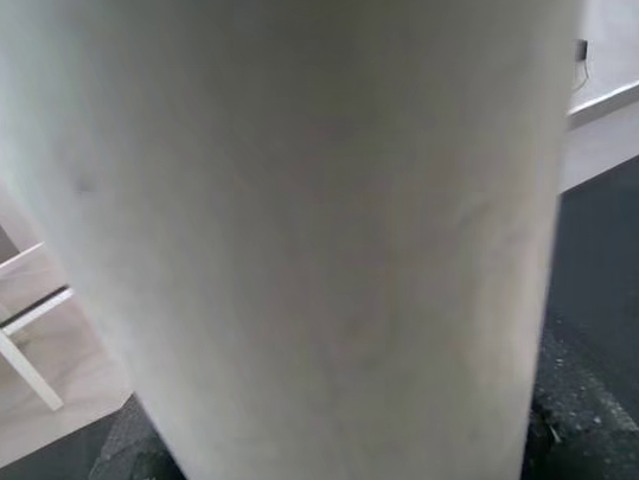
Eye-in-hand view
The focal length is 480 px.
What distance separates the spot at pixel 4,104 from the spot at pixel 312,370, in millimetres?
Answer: 42 millimeters
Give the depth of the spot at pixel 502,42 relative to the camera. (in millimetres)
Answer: 43 millimeters
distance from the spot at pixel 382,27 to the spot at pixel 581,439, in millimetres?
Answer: 55 millimeters
